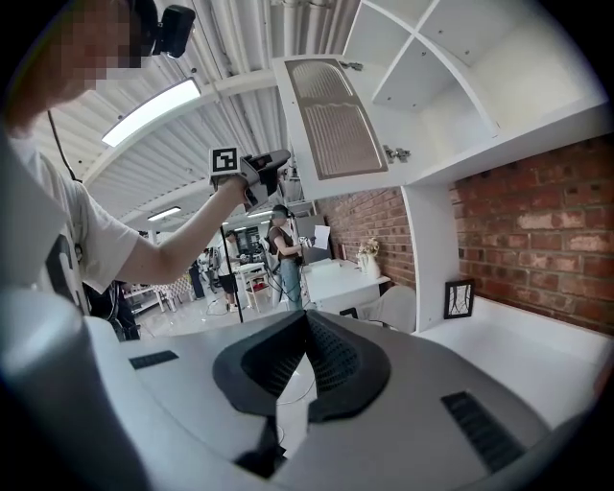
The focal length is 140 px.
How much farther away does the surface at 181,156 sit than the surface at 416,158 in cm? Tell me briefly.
Around 138 cm, I think.
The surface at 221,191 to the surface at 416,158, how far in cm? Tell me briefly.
About 57 cm, straight-line.
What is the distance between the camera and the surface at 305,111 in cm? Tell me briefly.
Roughly 35 cm.
